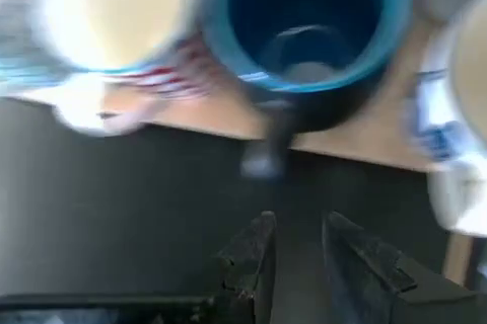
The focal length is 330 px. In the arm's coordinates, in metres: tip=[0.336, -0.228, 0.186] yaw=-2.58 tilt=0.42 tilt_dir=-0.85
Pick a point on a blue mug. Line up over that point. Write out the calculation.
Blue mug: pixel (297, 23)
Going straight down, the gripper lands at: (297, 205)
Gap right in the image ≈ 0.002 m
Gap up in the image ≈ 0.129 m
Image right, in the arm's axes = (cos(yaw), sin(yaw)) = (cos(-2.58), sin(-2.58)) = (-0.846, -0.533)
Image up, in the arm's axes = (-sin(yaw), cos(yaw)) = (0.533, -0.846)
Move = gap right · image right + gap up · image up = 0.002 · (-0.846, -0.533) + 0.129 · (0.533, -0.846) = (0.067, -0.110) m
New position = tip + move = (0.336, -0.228) + (0.067, -0.110) = (0.403, -0.338) m
Length of the move = √(0.067² + (-0.110)²) = 0.129 m
Lined up before the move (within 0.02 m)? 0.129 ≥ 0.02, so no
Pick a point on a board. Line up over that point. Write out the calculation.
Board: pixel (378, 145)
Going straight down, the gripper lands at: (297, 205)
Gap right in the image ≈ 0.059 m
Gap up in the image ≈ 0.043 m
Image right, in the arm's axes = (cos(yaw), sin(yaw)) = (cos(-2.58), sin(-2.58)) = (-0.846, -0.533)
Image up, in the arm's axes = (-sin(yaw), cos(yaw)) = (0.533, -0.846)
Move = gap right · image right + gap up · image up = 0.059 · (-0.846, -0.533) + 0.043 · (0.533, -0.846) = (-0.027, -0.068) m
New position = tip + move = (0.336, -0.228) + (-0.027, -0.068) = (0.309, -0.296) m
Length of the move = √((-0.027)² + (-0.068)²) = 0.073 m
Lined up before the move (within 0.02 m)? 0.073 ≥ 0.02, so no
